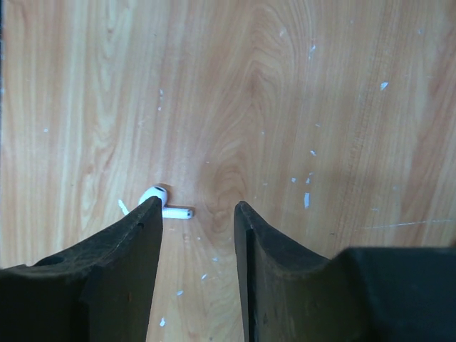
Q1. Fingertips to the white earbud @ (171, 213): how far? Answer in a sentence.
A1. The white earbud @ (171, 213) is located 43 mm from the end effector's fingertips.

